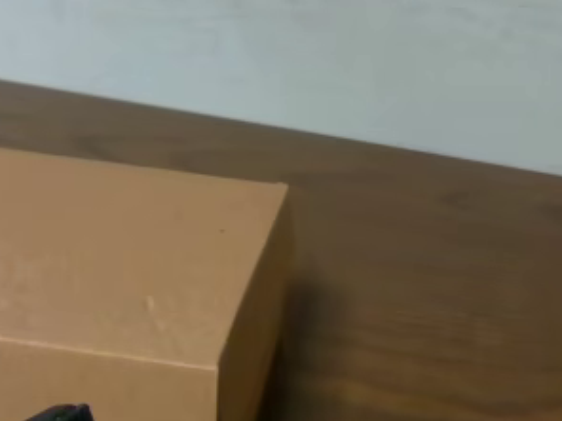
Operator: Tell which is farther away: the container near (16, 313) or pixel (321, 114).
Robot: Pixel (321, 114).
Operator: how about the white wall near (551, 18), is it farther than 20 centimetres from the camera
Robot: Yes.
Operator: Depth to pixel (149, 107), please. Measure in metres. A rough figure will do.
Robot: 0.67 metres.
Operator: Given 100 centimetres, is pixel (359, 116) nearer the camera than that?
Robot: Yes.
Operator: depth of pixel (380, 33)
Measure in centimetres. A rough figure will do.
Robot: 57 centimetres.
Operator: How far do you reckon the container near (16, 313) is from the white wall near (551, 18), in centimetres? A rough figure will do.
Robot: 49 centimetres.
